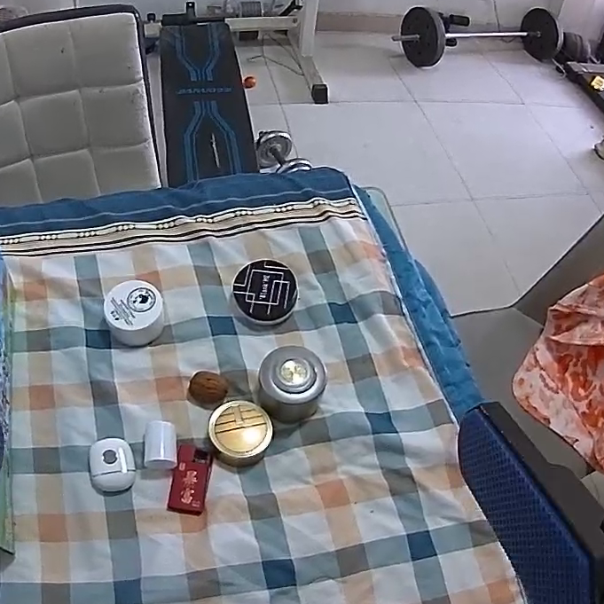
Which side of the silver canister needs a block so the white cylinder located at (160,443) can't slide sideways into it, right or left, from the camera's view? left
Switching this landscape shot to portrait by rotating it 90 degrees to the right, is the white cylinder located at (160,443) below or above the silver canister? above
